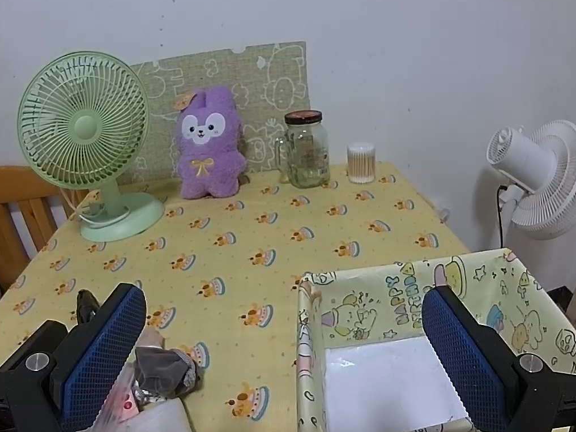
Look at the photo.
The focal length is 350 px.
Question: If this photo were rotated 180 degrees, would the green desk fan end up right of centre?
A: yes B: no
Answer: A

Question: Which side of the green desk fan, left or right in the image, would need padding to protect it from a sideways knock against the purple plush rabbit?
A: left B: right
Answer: B

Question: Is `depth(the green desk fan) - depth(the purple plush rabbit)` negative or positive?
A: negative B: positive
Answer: A

